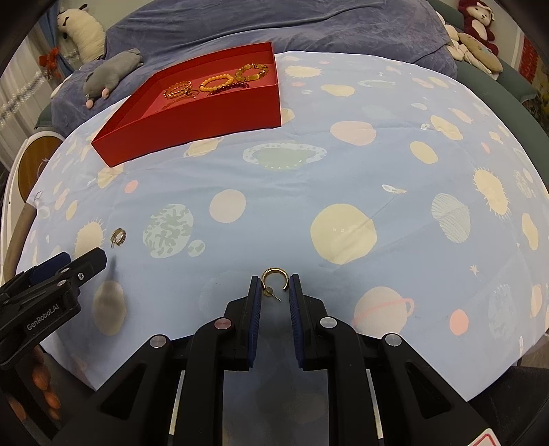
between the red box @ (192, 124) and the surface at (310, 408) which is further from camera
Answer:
the red box @ (192, 124)
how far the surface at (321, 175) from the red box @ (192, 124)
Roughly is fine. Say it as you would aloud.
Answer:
one hundred forty millimetres
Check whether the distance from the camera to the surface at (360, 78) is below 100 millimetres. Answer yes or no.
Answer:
no
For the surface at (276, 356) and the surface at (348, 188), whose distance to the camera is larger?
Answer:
the surface at (348, 188)
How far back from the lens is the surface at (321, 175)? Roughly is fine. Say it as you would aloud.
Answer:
one hundred sixty-five millimetres
